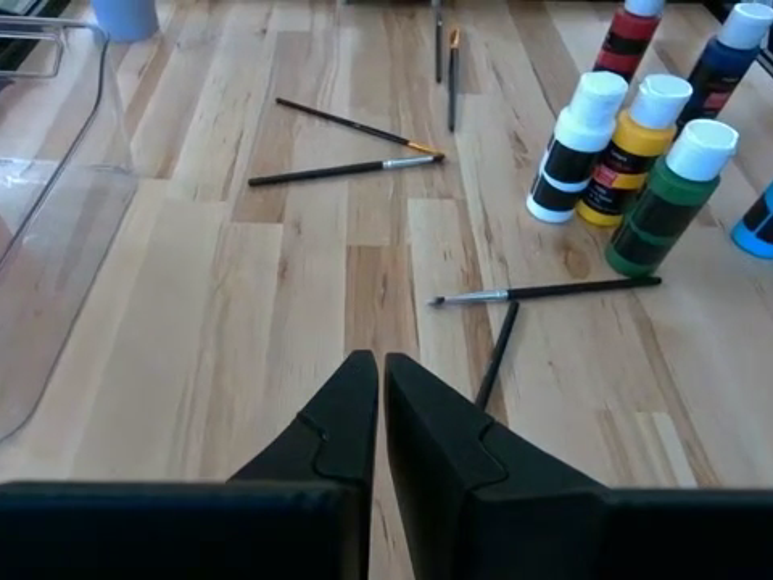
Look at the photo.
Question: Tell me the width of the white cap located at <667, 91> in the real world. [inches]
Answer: Approximately 1.0 in

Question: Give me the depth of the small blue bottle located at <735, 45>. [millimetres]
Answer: Approximately 370 mm

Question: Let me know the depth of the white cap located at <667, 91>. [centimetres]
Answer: Approximately 29.6 cm

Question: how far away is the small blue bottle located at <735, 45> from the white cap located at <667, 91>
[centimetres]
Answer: Approximately 13.7 cm

